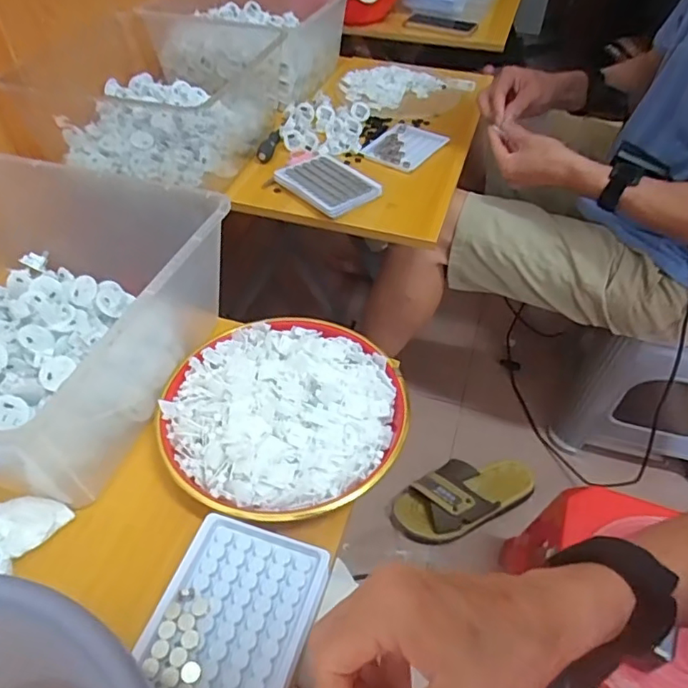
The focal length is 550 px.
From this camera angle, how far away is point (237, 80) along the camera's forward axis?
0.92 meters

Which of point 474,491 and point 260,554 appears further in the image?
point 474,491

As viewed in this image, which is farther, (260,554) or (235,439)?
(235,439)

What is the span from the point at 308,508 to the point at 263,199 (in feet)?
1.59

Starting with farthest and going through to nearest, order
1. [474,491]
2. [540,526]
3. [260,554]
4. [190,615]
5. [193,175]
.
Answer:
[474,491] > [540,526] > [193,175] > [260,554] > [190,615]

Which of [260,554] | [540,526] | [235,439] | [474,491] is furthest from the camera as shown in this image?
[474,491]

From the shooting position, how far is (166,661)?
338mm

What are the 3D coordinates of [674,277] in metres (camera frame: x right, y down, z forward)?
(0.440, -0.088, 0.728)

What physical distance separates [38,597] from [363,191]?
602 mm

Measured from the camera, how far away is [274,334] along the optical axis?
0.54 metres

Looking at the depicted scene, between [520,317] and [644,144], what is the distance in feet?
1.82

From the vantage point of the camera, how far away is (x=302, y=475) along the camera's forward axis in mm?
443

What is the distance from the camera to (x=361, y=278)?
1.31 m

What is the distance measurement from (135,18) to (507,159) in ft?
2.03

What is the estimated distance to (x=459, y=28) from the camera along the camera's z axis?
1176 millimetres

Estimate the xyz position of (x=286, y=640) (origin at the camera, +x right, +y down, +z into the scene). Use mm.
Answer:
(-37, 190, 351)

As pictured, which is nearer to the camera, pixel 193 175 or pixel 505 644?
pixel 505 644

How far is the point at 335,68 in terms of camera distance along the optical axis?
3.353 ft

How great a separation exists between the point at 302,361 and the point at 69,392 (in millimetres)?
207

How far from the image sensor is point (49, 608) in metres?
0.29

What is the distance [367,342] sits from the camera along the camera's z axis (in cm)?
54.2

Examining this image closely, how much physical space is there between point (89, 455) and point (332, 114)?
66.9 centimetres

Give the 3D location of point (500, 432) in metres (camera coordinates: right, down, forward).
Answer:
(0.312, 0.176, 1.088)
